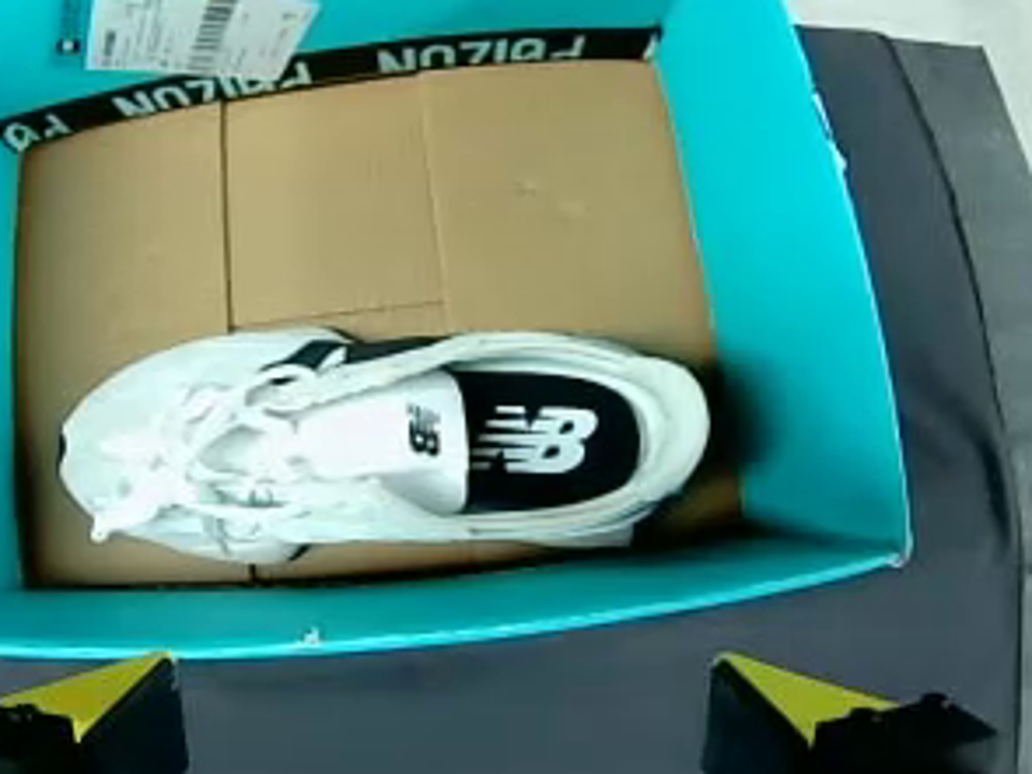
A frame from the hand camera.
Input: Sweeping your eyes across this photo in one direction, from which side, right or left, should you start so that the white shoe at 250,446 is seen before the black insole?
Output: Left
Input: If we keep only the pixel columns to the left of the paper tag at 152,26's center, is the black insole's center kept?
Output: No
